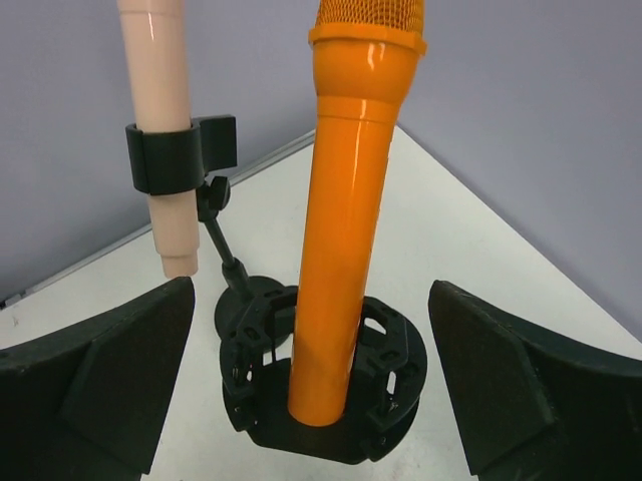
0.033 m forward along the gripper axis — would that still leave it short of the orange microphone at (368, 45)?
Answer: Yes
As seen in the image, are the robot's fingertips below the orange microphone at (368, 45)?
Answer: Yes.
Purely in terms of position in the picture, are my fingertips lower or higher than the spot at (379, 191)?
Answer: The fingertips are lower in the picture.
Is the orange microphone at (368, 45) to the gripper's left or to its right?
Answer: Right, I think.
